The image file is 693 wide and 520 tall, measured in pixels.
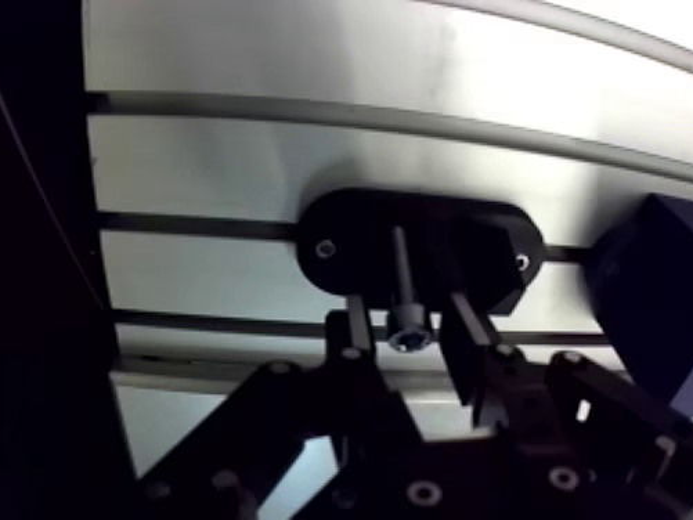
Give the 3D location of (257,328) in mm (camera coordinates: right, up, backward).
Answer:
(-40, -31, -238)

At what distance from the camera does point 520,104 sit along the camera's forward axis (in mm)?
186

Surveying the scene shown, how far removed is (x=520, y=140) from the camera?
20.1cm

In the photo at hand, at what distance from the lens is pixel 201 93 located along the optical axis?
0.574 ft

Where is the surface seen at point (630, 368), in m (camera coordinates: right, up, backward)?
(0.132, -0.049, -0.216)

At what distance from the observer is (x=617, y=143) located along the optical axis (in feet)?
0.648

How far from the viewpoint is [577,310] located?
0.247 m

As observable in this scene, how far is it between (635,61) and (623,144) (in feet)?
0.118

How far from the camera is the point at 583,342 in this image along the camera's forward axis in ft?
0.867

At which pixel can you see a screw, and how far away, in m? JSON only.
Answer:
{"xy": [325, 252], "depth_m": 0.203}

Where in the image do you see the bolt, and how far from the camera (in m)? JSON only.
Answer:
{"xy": [403, 270], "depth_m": 0.186}

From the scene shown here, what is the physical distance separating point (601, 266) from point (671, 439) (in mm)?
135

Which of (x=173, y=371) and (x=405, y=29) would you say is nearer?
(x=405, y=29)

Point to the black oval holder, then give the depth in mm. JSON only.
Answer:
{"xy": [477, 242], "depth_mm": 206}

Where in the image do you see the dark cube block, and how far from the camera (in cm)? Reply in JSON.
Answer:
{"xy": [684, 311], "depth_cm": 18.5}

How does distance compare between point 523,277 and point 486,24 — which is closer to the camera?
point 486,24

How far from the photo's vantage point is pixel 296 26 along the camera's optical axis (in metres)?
0.166

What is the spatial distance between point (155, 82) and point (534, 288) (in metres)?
0.184

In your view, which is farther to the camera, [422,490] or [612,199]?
[612,199]

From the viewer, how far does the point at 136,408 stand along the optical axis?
24.0 cm
